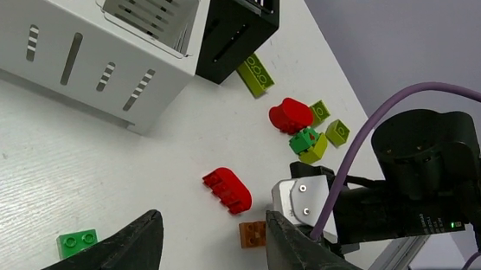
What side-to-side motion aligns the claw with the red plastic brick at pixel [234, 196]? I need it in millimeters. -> right 15
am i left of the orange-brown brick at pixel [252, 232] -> yes
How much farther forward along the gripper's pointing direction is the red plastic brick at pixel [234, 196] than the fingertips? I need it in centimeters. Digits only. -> 16.1
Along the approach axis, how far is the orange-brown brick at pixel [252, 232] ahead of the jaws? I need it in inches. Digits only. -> 5.4
